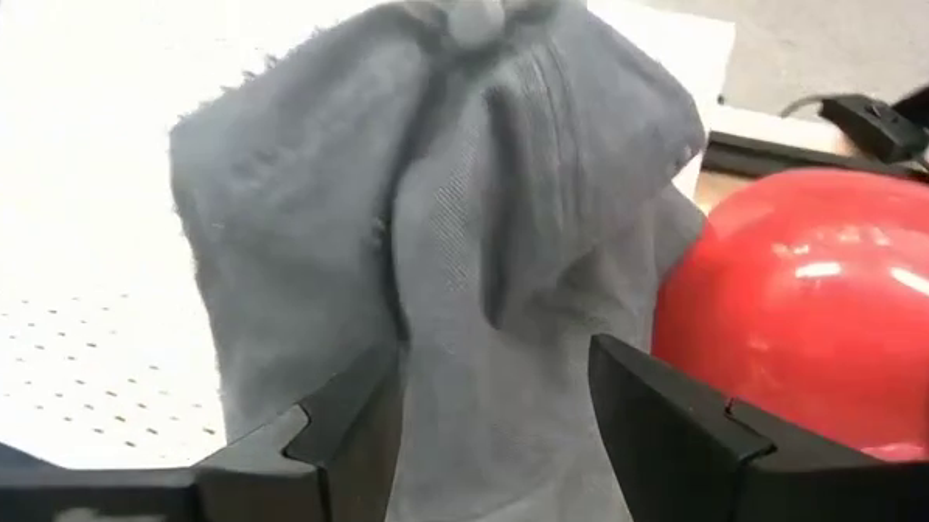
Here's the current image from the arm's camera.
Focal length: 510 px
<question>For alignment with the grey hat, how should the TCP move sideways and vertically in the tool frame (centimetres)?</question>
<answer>left: 1.4; up: 3.0</answer>
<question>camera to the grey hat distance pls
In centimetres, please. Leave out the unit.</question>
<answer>10.5</answer>
